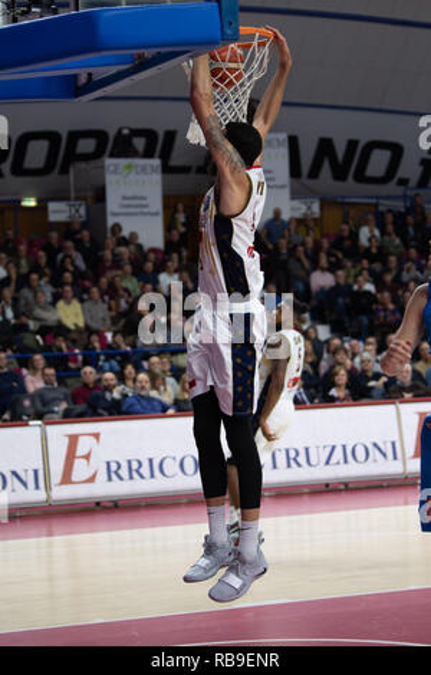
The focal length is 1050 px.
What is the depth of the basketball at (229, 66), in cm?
659.8
